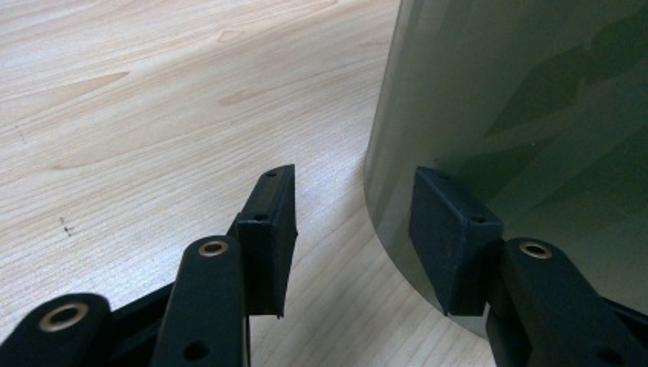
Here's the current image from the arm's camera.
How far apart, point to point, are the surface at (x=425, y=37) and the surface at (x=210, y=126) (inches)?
5.4 inches
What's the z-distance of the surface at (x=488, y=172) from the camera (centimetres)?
8.6 centimetres
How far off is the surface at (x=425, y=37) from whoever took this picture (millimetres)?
86 millimetres
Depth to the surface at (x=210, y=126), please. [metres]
0.188 metres
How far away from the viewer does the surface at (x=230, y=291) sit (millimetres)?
59 millimetres
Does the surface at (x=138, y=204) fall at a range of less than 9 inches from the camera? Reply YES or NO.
YES
